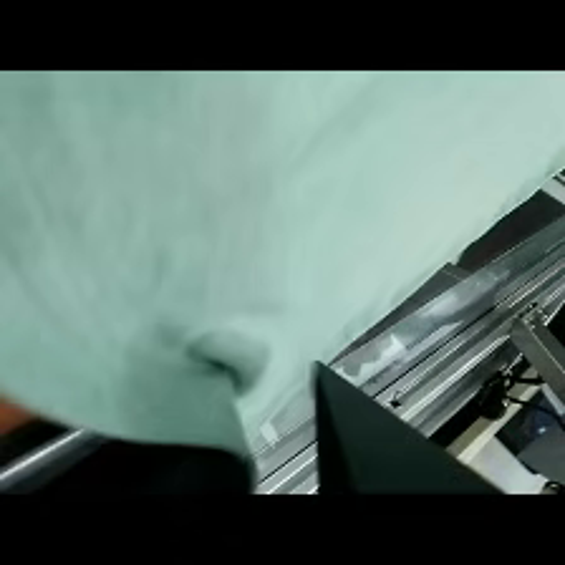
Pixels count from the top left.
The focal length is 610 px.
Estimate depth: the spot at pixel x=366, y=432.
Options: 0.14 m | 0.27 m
0.14 m
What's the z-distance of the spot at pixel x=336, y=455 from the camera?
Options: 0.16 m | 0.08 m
0.16 m
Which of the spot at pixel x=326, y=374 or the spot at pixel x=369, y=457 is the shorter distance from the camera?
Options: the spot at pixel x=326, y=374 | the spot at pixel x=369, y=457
the spot at pixel x=369, y=457
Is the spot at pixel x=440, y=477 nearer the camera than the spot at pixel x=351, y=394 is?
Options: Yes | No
Yes
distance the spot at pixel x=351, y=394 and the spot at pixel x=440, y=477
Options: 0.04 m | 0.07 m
0.04 m
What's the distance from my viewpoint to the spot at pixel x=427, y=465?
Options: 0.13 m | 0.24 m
0.13 m
